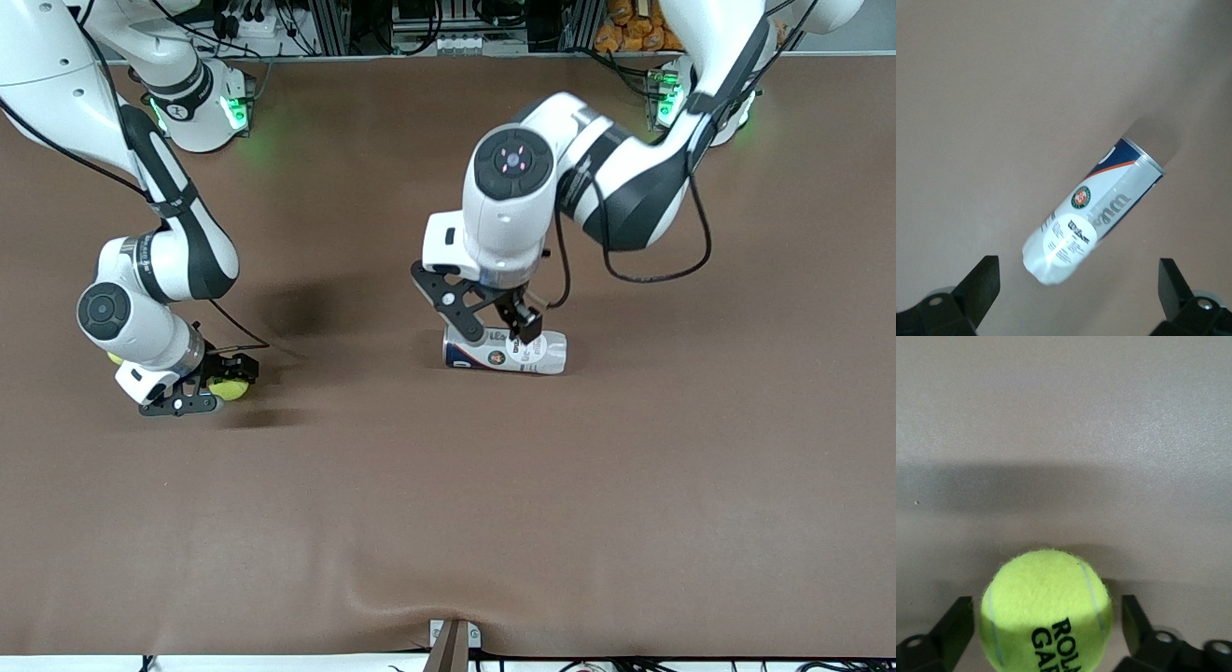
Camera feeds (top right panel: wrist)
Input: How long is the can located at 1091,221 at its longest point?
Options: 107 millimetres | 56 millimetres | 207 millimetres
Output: 207 millimetres
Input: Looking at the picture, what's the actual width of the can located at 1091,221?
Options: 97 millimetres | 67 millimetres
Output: 67 millimetres
